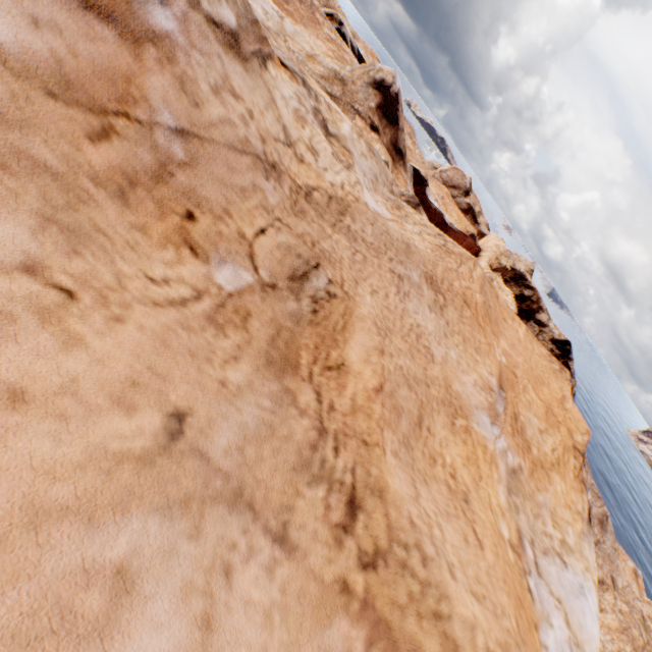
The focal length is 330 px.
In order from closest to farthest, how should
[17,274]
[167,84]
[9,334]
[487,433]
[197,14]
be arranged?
[9,334] < [17,274] < [167,84] < [197,14] < [487,433]

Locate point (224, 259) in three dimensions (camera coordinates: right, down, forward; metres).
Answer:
(-1.40, -0.92, 4.51)

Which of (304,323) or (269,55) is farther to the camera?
(269,55)

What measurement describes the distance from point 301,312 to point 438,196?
1412 inches

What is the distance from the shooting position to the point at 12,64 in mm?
2754

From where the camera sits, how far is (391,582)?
3588 mm

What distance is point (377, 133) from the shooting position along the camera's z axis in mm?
18219

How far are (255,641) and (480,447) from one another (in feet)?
18.4

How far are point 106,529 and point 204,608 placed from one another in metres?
0.99

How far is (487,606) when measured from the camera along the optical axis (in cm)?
399

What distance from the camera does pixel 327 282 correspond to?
5922 millimetres

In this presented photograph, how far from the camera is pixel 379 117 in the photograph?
18.5 metres

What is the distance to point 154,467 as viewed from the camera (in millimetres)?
2467

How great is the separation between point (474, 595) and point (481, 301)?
24.9 ft

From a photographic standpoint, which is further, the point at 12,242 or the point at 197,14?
the point at 197,14

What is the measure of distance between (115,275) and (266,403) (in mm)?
2131

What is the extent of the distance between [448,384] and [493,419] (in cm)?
135

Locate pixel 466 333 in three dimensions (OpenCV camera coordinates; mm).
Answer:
(3649, 199, 8492)

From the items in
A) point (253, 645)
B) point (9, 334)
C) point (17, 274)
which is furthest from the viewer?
point (253, 645)

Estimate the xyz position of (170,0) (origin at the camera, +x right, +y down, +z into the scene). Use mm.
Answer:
(-2122, -4446, 4453)

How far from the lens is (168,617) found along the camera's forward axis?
2.11 m

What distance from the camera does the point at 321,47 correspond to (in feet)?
62.2
